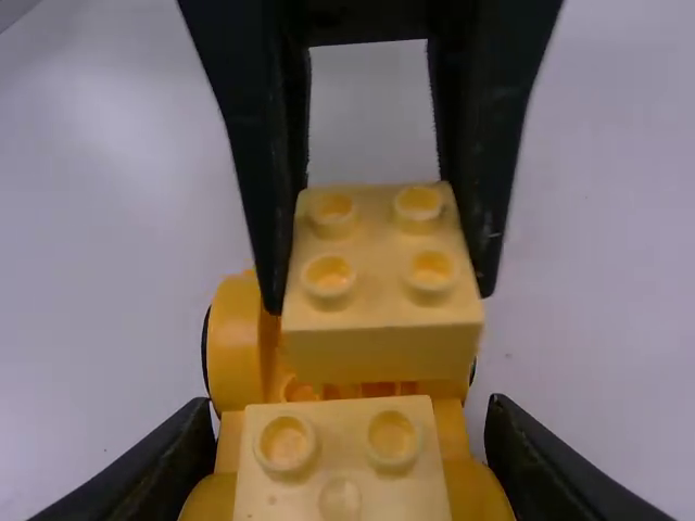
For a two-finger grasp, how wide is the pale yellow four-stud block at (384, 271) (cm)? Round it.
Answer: 3
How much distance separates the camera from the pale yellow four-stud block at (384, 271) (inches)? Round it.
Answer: 3
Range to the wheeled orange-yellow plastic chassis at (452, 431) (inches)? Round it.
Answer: 3
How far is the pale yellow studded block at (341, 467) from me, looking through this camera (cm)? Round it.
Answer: 7
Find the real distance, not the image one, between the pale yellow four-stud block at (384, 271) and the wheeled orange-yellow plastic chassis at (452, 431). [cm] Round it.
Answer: 4
